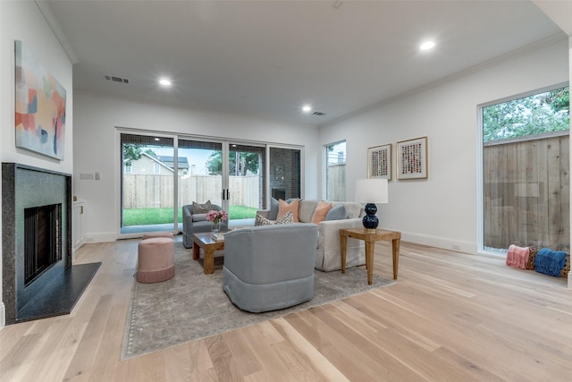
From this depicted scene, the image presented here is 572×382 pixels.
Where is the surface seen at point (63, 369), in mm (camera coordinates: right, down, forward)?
(-1245, 998, 1366)

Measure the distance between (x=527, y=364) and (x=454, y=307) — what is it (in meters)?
0.69

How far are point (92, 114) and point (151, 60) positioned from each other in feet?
7.09

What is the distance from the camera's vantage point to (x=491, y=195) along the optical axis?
3.73 metres

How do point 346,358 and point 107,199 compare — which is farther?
point 107,199

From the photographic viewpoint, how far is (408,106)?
471cm

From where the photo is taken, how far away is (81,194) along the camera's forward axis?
4602mm

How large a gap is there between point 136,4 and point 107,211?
3783 mm

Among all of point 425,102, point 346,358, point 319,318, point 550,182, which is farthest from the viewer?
point 425,102

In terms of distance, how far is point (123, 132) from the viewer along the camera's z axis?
16.4 feet

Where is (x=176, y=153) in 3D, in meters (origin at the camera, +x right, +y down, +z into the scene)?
(-2.44, -0.84, 5.45)

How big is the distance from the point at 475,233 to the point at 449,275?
1328 millimetres

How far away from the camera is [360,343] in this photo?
5.30 feet

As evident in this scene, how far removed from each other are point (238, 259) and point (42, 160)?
2291 millimetres

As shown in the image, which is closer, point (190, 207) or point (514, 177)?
point (514, 177)

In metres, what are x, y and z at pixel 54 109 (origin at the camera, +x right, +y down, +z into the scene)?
(-2.51, -0.88, 2.65)

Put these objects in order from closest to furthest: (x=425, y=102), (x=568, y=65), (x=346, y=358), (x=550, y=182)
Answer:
1. (x=346, y=358)
2. (x=568, y=65)
3. (x=550, y=182)
4. (x=425, y=102)

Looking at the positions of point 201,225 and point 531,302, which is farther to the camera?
point 201,225

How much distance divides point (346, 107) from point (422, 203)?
2.64m

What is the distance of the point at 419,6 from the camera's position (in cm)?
246

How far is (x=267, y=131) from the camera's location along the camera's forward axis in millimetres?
6434

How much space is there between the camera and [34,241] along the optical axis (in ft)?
7.82

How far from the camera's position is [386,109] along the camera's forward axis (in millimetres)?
5141
